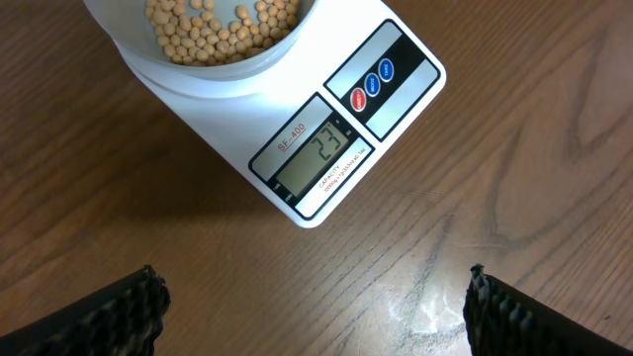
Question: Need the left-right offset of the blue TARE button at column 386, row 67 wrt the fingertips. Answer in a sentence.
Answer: The off-center distance of the blue TARE button at column 386, row 67 from the gripper centerline is 1.8 in to the right.

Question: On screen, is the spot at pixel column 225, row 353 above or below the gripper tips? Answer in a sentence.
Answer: The spot at pixel column 225, row 353 appears below the gripper tips in the image.

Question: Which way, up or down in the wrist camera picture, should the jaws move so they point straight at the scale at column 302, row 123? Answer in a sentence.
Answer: To line up on the scale, the camera view shows the gripper should go up.

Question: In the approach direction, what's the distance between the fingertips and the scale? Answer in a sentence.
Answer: The scale lies ahead of the gripper tips, along the gripper axis, by 5.3 in.

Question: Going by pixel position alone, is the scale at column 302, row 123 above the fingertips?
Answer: Yes.

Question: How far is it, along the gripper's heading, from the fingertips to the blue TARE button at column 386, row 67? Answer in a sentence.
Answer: Depth-wise, along the approach, the blue TARE button at column 386, row 67 lies in front of the fingers by 6.3 in.

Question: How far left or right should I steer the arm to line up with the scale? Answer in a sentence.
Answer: Seen from the wrist camera, the scale is offset from the fingertips by 0.4 in to the left.

